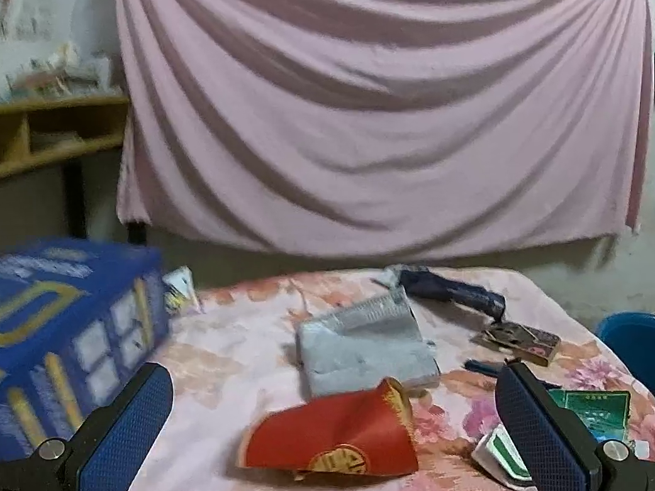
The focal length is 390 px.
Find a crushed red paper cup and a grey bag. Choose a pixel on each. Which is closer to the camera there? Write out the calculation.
Crushed red paper cup: pixel (334, 436), depth ≈ 15.7 cm
Grey bag: pixel (365, 347), depth ≈ 24.4 cm
Compare the depths: 15.7 < 24.4
Closer: crushed red paper cup
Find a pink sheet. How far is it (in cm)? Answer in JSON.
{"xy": [379, 97], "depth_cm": 104.3}
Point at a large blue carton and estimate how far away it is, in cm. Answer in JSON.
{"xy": [26, 342], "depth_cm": 13.7}
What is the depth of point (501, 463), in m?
0.163
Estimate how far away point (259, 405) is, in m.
0.220
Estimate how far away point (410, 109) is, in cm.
106.1
